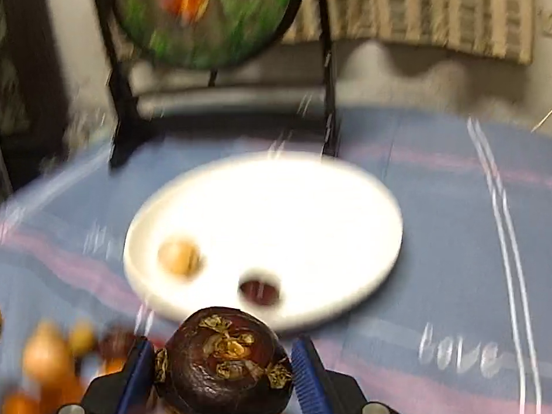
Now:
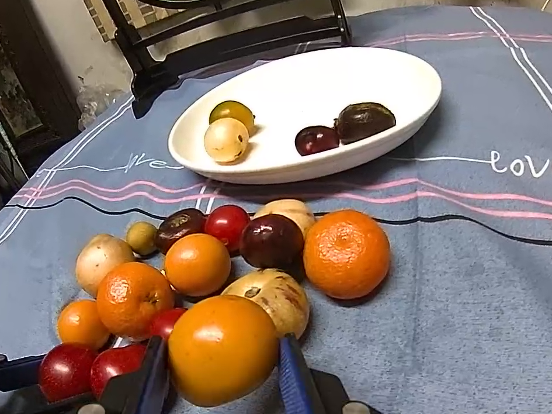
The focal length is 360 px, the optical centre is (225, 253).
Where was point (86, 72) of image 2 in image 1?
[82, 83]
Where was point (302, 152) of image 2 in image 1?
[243, 300]
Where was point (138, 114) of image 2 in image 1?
[113, 170]
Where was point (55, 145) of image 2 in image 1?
[38, 149]
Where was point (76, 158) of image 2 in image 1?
[46, 205]
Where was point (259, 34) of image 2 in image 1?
[246, 115]
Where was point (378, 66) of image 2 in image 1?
[347, 199]
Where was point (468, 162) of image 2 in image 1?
[400, 331]
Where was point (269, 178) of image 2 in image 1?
hidden
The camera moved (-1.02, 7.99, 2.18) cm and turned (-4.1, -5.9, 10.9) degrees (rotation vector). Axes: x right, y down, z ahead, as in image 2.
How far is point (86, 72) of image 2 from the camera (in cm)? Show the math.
In image 1: (82, 83)
Lens distortion: too large to triangulate
Depth ≈ 143.5 cm
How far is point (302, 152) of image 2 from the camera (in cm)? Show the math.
In image 1: (243, 300)
Lens distortion: small
With the camera's turn undone = (243, 300) rotated by (4.1, 5.9, -10.9) degrees = (286, 267)
Disparity in y = 267 − 152 = 115 px
Pixels from centre = 267 − 253 = 14 px
Depth = (focal length × move down − pixels from centre × move ahead) ÷ disparity = (360 × 7.99 − 14 × 2.18) ÷ 115 = (2876.4 − 30.52) ÷ 115 = 2845.88 ÷ 115 = 24.7 cm
